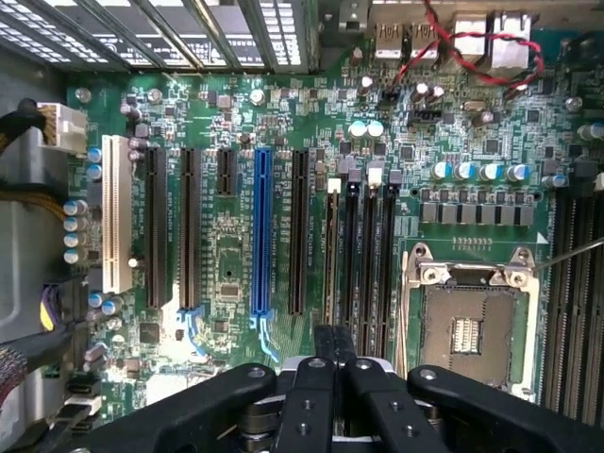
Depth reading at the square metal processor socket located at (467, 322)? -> 206 millimetres.
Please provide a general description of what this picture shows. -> The picture shows a black robotic gripper positioned over a green computer motherboard with expansion slots, memory slots and an empty processor socket inside a metal case.
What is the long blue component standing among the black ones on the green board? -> It is an expansion card slot on the motherboard.
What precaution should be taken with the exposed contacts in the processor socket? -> Avoid touching them.
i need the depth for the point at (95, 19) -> 149 millimetres.
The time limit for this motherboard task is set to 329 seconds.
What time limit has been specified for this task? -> 329 seconds.
